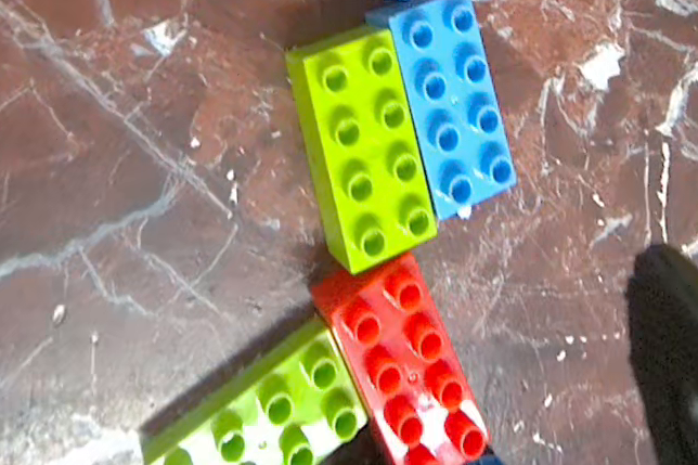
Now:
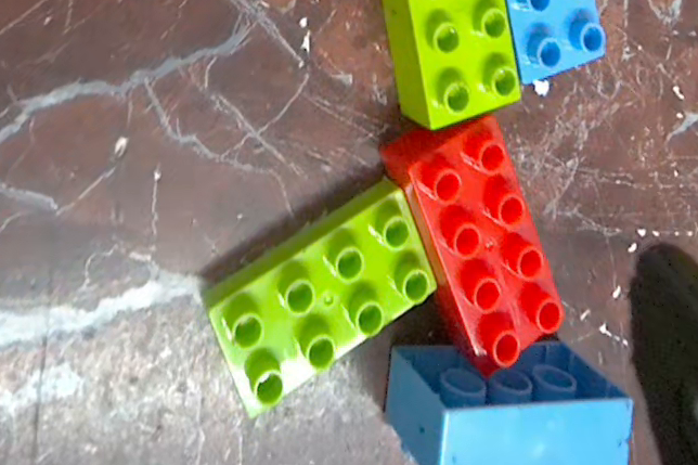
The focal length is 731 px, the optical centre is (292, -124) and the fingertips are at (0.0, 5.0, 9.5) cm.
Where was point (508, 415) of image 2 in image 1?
out of view
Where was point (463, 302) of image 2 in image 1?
[390, 436]
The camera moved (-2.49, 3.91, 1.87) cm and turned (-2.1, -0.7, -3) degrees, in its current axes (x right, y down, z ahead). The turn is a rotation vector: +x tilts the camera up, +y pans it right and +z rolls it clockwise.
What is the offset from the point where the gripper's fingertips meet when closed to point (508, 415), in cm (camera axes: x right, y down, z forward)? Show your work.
In image 1: out of view, so can't triangulate
Estimated depth ~ 20.0 cm
Right of the camera ~ 5.9 cm
Down from the camera ~ 13.9 cm
Offset = (right, down, depth) - fingertips = (5.9, 13.9, 20.0) - (0.0, 5.0, 9.5) = (5.9, 8.9, 10.5) cm
Is that point where the fingertips would close? no
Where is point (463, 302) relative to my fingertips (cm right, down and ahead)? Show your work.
In image 1: (390, 436)
Lens distortion: small, but non-square pixels can throw off triangulation
Estimated depth ~ 21.2 cm
Right of the camera ~ 5.0 cm
Down from the camera ~ 11.6 cm
Offset = (right, down, depth) - fingertips = (5.0, 11.6, 21.2) - (0.0, 5.0, 9.5) = (5.0, 6.6, 11.7) cm
Is that point where the fingertips would close? no
